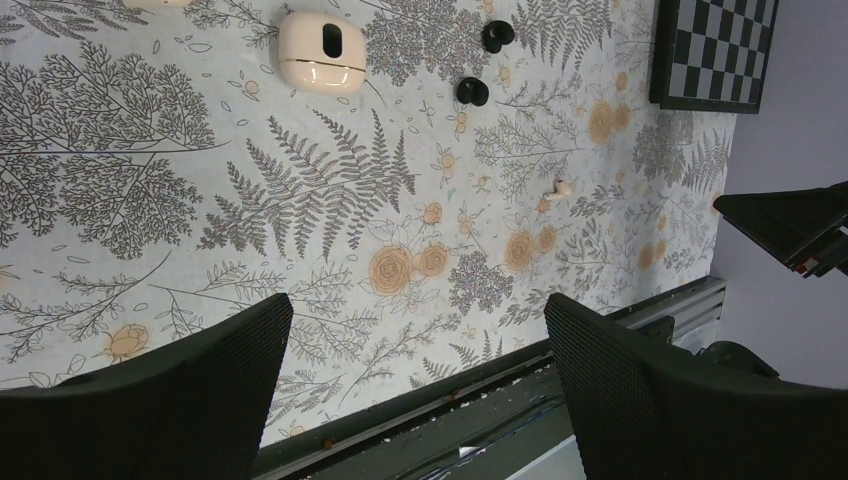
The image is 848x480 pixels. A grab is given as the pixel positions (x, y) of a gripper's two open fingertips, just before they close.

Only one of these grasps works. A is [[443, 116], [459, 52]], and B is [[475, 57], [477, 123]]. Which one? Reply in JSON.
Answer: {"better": "B", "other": "misses"}

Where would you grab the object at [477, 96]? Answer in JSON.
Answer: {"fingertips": [[451, 108], [485, 80]]}

